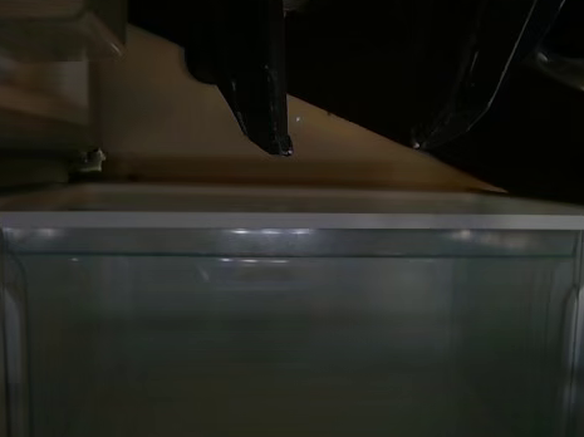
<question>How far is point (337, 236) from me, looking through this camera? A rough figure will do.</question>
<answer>38 centimetres</answer>
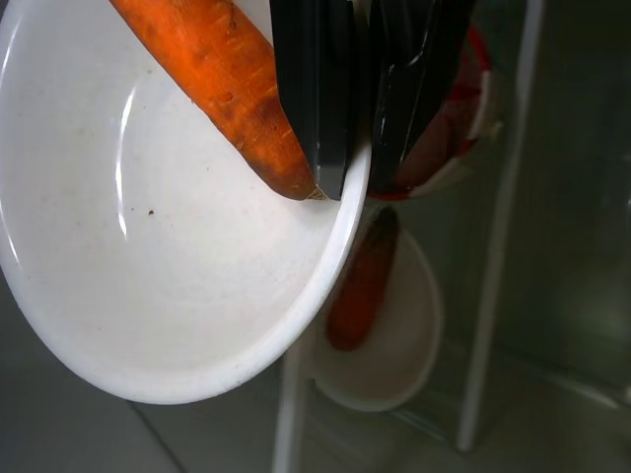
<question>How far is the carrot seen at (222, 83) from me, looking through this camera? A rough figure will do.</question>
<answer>10 centimetres</answer>
